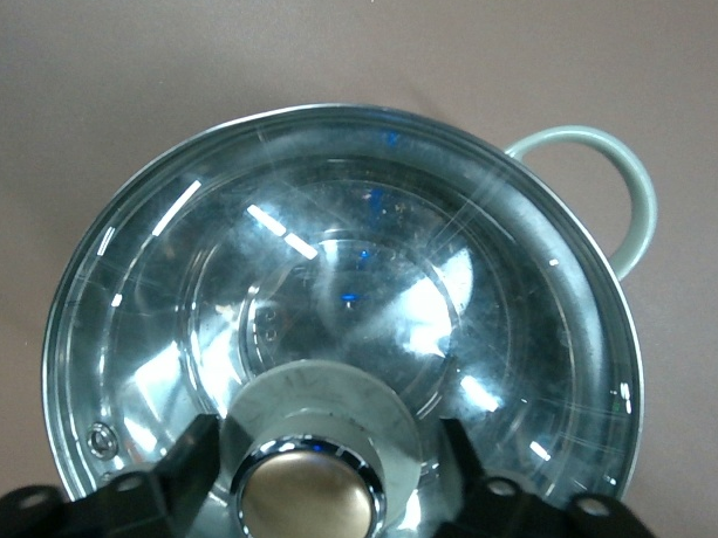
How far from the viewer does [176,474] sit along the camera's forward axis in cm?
11.7

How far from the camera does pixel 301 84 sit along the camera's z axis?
29.3 cm

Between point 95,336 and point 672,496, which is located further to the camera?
point 672,496

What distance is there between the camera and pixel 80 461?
189 millimetres

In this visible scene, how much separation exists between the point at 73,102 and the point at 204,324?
0.190m

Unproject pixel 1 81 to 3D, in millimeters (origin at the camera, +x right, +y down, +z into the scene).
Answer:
(-237, -125, 301)

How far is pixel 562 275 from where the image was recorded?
176 mm

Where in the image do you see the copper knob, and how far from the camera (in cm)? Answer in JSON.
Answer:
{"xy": [308, 497], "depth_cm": 12.3}

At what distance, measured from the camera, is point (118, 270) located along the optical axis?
0.621 feet

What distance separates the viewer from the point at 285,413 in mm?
142

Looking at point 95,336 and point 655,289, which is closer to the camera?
point 95,336

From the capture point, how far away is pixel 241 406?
14.7 centimetres

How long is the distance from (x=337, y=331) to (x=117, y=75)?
0.730 ft

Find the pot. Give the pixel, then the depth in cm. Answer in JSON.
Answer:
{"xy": [563, 285], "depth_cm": 17.7}

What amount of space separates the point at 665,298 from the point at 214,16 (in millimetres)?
349

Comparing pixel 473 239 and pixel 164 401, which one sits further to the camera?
pixel 164 401

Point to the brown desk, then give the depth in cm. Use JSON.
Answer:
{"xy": [97, 85], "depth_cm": 29.9}

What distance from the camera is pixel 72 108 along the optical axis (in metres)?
0.301

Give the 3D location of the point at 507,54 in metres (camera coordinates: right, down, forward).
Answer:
(0.093, -0.134, 0.285)

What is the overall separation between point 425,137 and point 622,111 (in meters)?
0.192
